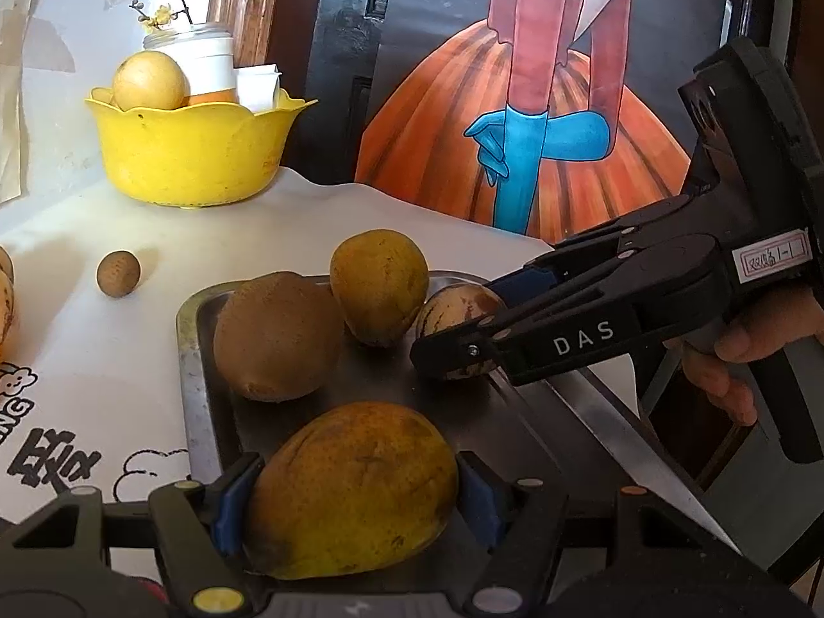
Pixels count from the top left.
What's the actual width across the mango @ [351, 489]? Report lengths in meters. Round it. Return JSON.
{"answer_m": 0.06}

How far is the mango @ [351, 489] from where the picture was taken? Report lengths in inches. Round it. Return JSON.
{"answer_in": 4}

